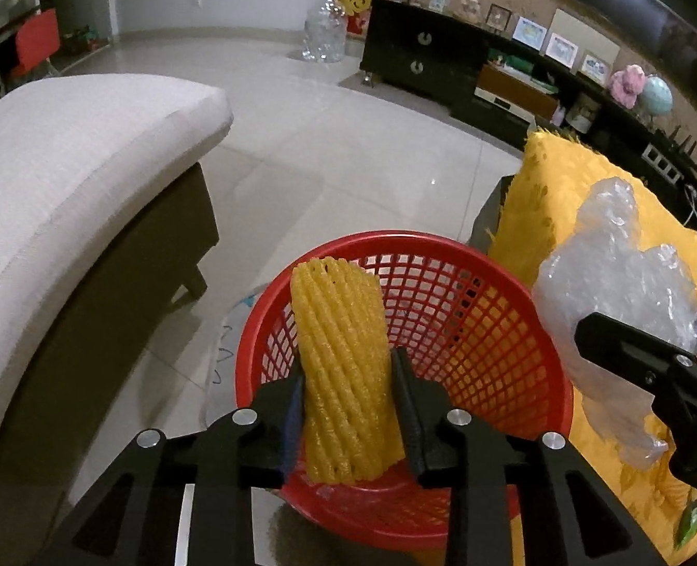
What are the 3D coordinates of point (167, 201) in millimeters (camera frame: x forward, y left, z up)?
(349, 228, 102)

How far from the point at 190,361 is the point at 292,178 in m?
0.549

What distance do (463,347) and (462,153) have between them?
3.246 feet

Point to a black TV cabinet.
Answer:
(426, 60)

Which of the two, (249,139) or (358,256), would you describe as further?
(249,139)

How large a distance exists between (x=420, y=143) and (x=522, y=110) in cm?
54.4

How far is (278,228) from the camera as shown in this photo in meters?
0.737

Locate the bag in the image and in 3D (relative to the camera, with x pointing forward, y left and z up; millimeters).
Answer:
(618, 298), at (88, -101, -6)

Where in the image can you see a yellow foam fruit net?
(341,349)

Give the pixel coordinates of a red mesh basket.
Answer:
[452, 328]

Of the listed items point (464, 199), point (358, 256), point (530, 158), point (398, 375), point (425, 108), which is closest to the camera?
point (398, 375)

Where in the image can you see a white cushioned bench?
[37,184]

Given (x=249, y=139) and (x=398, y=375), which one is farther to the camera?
(x=249, y=139)

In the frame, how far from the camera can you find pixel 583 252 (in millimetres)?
104

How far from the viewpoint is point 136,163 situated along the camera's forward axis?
0.817ft

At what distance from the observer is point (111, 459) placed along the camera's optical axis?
40.2 centimetres

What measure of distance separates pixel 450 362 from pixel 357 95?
125.0cm

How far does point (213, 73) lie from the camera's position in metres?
1.246

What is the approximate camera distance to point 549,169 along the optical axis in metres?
0.356

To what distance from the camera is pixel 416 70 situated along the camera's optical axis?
3.620ft

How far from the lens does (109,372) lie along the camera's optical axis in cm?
35.0

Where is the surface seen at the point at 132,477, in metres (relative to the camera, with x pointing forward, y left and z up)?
(0.050, 0.049, -0.044)
